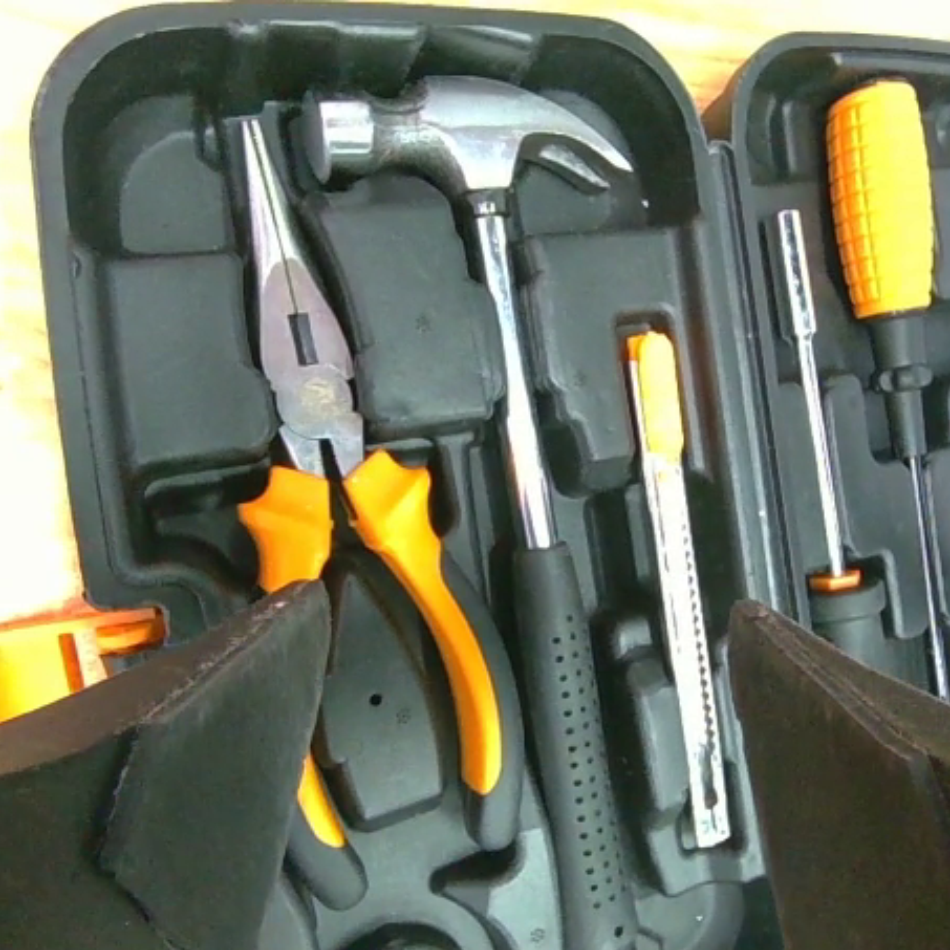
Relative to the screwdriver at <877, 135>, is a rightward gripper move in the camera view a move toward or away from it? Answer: toward
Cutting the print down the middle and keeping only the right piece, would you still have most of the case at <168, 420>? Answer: no
